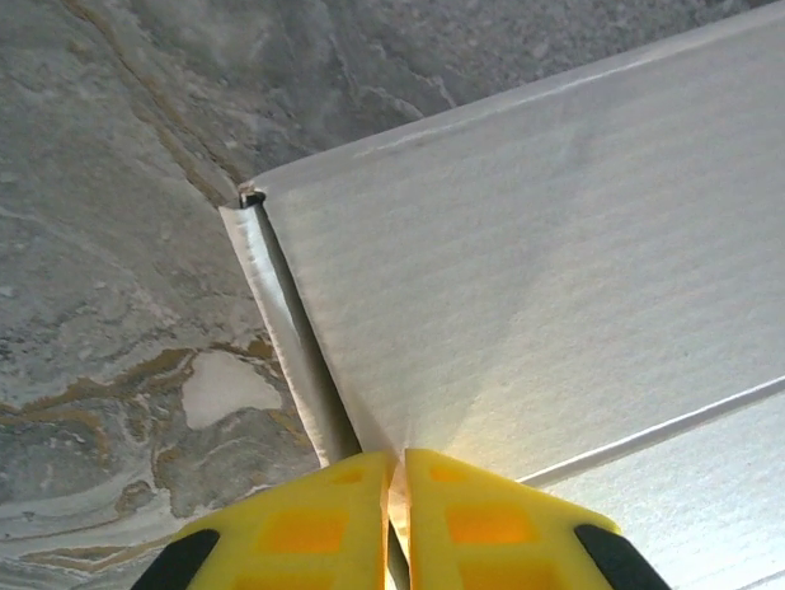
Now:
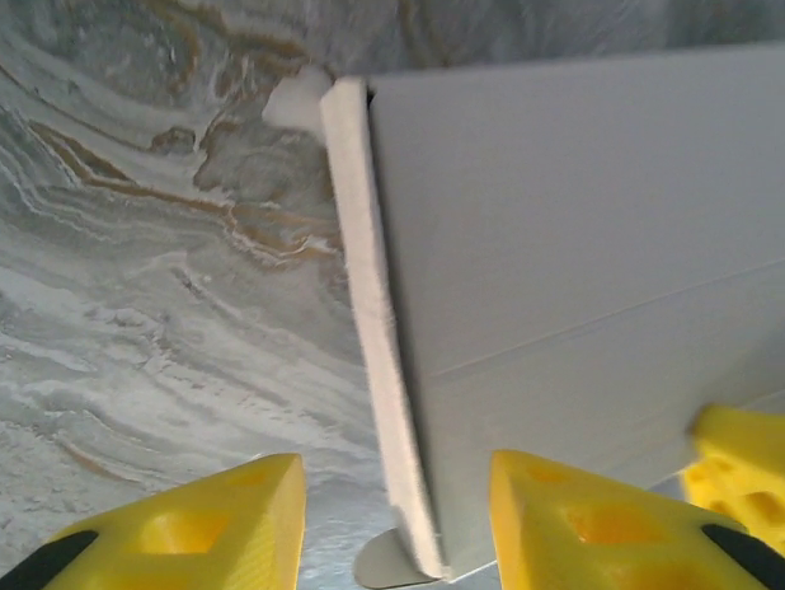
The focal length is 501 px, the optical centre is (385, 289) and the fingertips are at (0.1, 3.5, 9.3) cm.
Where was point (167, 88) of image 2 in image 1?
[95, 465]
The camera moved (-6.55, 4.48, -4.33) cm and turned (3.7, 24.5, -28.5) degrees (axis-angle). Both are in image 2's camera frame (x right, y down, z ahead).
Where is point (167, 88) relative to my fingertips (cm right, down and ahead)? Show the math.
Match in image 1: (95, 465)
Lens distortion: small
Corrected for the turn = (95, 465) rotated by (-3.7, -24.5, 28.5) degrees = (-431, 282)
Disparity in x = -431 - 167 = -598 px
Pixels from centre = -431 - 385 = -816 px
Depth = (focal length * move right - pixels from centre * move ahead) / disparity = (501 * (-6.55) - (-816) * (-4.33)) / (-598) = (-3281.55 - 3533.28) / (-598) = -6814.83 / (-598) = 11.4 cm
Right of the camera = (x - centre x) * depth / focal length = (167 - 385) * 11.4 / 501 = -5.0 cm
Down from the camera = (y - centre y) * depth / focal length = (88 - 289) * 11.4 / 501 = -4.6 cm
Offset = (right, down, depth) - fingertips = (-5.0, -4.6, 11.4) - (0.1, 3.5, 9.3) = (-5.1, -8.1, 2.1) cm
Between the fingers? no
